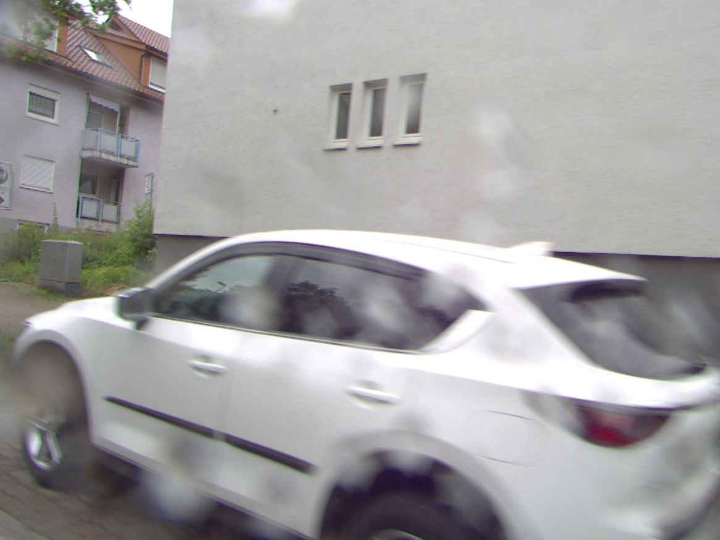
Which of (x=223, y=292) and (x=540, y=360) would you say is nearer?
(x=540, y=360)

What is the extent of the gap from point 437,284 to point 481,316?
272 millimetres

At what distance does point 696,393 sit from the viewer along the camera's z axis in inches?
80.1

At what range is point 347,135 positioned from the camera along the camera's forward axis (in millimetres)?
10079

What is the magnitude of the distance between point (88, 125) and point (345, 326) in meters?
30.5

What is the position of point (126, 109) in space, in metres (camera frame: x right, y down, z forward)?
(-10.60, -7.10, 30.29)

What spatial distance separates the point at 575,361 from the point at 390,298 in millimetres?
832

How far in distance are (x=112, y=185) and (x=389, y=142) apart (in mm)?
24623

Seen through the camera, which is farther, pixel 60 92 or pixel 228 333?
pixel 60 92

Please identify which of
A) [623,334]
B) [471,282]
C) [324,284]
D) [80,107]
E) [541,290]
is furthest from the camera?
[80,107]

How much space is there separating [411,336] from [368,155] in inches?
286

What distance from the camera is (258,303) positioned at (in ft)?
9.91

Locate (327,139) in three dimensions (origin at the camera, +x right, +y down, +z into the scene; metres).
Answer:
(-0.50, -2.02, 10.05)

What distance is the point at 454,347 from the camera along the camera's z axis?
231 cm

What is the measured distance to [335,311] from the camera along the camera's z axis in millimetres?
2662

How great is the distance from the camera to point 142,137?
30.6m

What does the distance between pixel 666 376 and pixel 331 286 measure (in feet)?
4.72

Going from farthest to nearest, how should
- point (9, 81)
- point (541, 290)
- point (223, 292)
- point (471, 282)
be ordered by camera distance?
point (9, 81) > point (223, 292) > point (471, 282) > point (541, 290)

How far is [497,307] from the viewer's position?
2225 mm

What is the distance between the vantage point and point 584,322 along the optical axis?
6.65 feet

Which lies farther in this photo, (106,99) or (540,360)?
(106,99)

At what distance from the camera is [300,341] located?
2.69m

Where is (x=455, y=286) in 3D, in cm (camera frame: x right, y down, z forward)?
(38, 6, 240)
